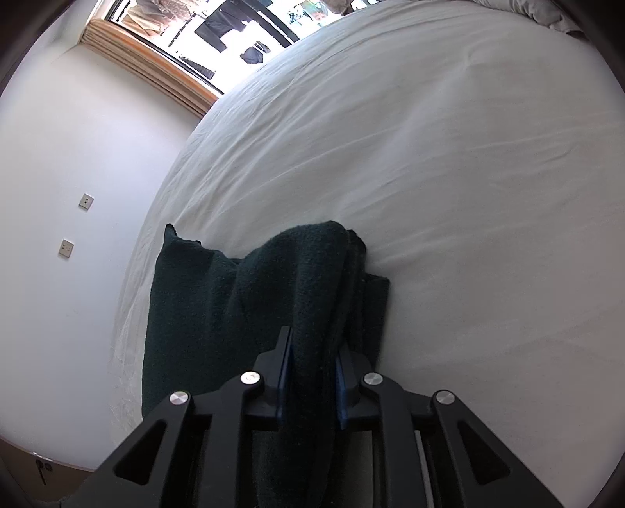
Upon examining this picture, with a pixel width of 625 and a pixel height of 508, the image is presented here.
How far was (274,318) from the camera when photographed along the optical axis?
0.469ft

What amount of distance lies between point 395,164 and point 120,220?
1.660 metres

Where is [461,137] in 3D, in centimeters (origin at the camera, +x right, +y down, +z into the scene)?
(10.7, -9.6, 12.9)

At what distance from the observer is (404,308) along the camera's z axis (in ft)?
0.390

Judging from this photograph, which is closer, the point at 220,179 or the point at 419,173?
the point at 419,173

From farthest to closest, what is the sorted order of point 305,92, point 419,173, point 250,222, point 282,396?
point 305,92 → point 250,222 → point 419,173 → point 282,396

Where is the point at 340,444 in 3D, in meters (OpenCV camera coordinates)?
(0.014, 0.089, 0.098)

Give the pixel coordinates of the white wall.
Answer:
(59,157)

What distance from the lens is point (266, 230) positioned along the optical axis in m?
0.217

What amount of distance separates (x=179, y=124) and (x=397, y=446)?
243.8 centimetres

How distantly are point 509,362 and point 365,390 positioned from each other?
0.072m

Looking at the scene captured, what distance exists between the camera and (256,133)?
1.153 ft

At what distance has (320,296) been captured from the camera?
0.104 meters

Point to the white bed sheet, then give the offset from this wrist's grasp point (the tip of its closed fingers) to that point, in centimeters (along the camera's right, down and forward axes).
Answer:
[450, 176], offset (8.7, -9.7, -0.2)

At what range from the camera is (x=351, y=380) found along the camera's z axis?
0.253 ft

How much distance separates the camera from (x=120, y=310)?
21.32 inches

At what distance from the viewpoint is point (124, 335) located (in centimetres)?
43.6

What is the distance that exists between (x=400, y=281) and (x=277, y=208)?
0.461 ft

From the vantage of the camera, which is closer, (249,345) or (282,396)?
(282,396)
